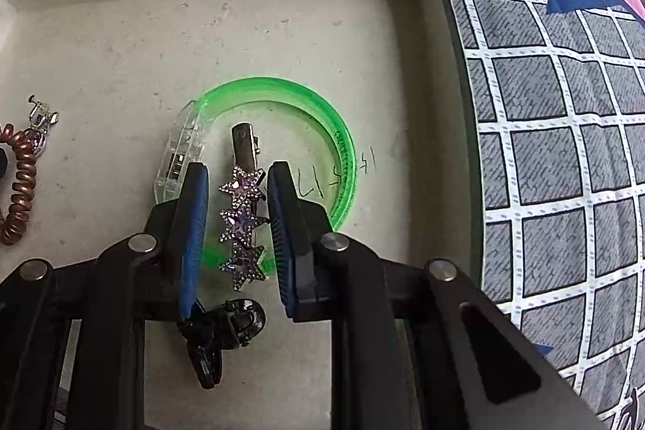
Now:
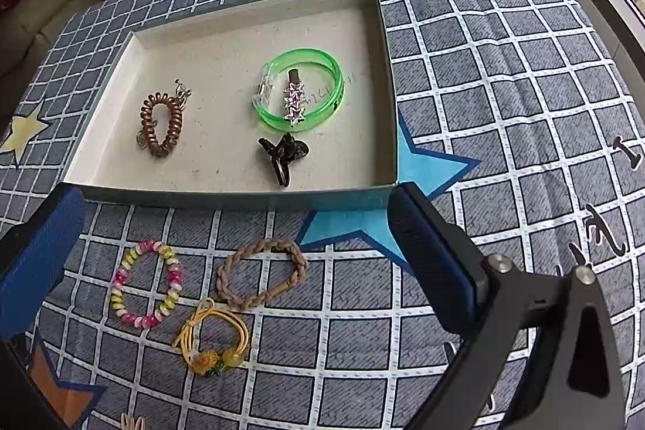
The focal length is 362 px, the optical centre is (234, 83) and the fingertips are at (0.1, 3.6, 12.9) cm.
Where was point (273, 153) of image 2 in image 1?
[192, 335]
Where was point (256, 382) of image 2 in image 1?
out of view
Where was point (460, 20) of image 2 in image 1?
[556, 64]
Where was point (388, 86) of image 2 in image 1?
[442, 187]
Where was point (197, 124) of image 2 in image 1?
[59, 192]
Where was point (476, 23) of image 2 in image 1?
[577, 78]
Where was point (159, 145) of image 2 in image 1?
[3, 222]
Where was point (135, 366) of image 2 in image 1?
out of view
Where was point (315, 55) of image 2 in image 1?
[293, 94]
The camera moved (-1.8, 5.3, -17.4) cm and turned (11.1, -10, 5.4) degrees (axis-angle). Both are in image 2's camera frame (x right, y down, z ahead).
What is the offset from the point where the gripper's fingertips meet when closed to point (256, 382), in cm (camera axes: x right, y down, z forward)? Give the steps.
In image 1: out of view, so can't triangulate
Depth ~ 16.8 cm
Right of the camera ~ 1.4 cm
Down from the camera ~ 18.6 cm
From the fingertips = (right, down, depth) - fingertips = (1.4, 18.6, 16.8) - (0.1, 3.6, 12.9) = (1.3, 15.0, 3.9) cm
Would closing now pinch that exact spot? no
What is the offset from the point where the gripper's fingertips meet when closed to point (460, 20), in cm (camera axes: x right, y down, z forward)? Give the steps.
In image 1: (556, 64)
Lens distortion: too large to triangulate
Depth ~ 27.5 cm
Right of the camera ~ 20.3 cm
Down from the camera ~ -5.7 cm
From the fingertips = (right, down, depth) - fingertips = (20.3, -5.7, 27.5) - (0.1, 3.6, 12.9) = (20.2, -9.3, 14.6) cm
Would closing now pinch that exact spot? no
